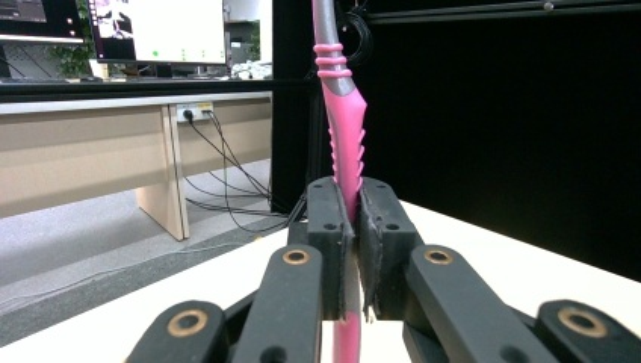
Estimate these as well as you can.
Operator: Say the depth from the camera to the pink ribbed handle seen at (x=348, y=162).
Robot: 0.087 meters
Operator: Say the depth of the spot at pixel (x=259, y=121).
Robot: 1.638 meters
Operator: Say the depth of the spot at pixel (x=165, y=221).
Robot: 1.631 meters
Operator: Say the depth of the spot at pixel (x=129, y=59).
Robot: 1.439 meters
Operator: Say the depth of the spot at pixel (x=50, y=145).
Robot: 1.111 meters
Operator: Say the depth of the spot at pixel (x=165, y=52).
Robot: 1.522 meters
